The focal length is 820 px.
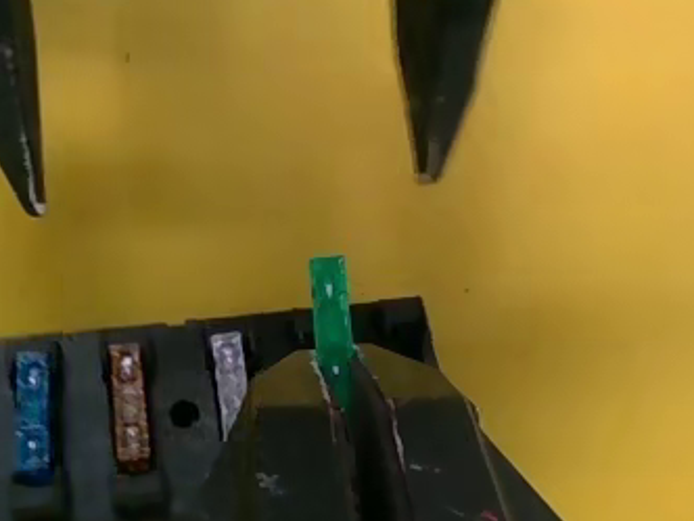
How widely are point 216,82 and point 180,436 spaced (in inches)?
3.94

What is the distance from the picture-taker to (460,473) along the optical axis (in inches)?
2.75

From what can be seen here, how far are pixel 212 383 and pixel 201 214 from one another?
0.056 m

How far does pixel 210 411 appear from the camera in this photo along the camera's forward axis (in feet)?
0.429

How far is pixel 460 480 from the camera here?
6.9 centimetres

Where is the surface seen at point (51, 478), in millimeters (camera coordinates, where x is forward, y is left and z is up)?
(117, 44, -32)

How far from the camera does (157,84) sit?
0.641 ft

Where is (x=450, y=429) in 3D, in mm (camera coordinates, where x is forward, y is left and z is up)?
(74, -9, -15)

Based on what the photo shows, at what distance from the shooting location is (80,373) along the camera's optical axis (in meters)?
0.130

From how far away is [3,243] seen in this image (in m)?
0.166

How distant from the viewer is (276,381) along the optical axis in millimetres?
84

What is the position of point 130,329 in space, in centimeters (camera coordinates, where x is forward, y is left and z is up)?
(13.6, 3.6, -1.2)

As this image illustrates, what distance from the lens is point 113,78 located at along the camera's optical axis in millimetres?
194

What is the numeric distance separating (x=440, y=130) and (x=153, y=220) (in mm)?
64

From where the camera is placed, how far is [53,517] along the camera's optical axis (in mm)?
116
